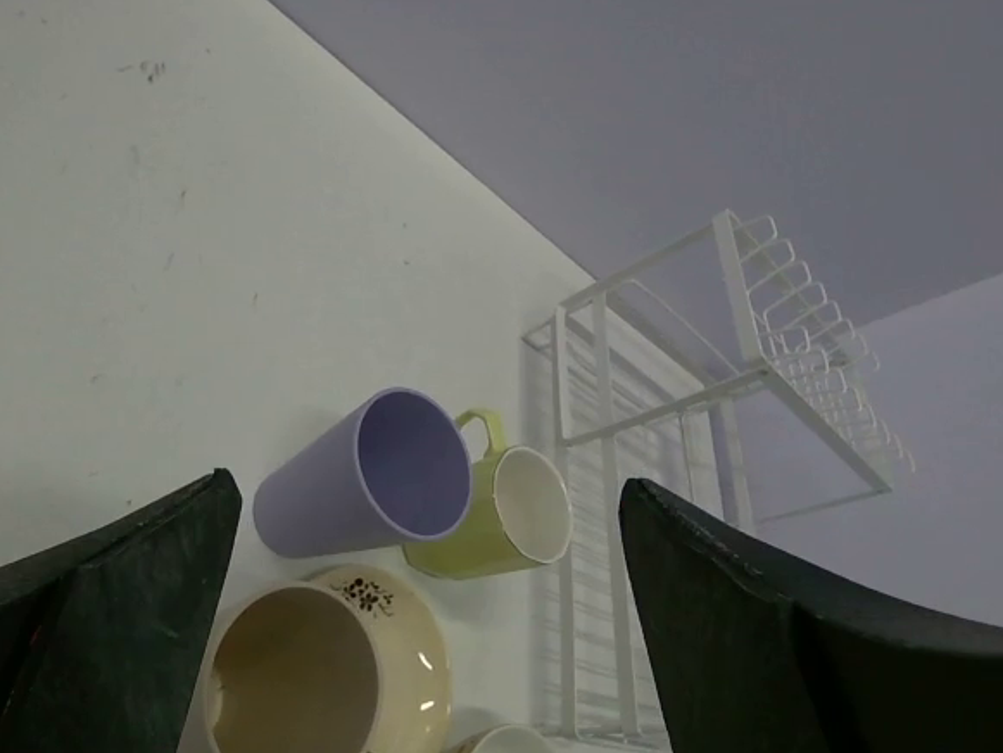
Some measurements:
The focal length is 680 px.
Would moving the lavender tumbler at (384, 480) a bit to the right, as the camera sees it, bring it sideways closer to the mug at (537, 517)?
Yes.

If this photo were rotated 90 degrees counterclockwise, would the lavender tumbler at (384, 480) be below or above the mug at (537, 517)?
Below.

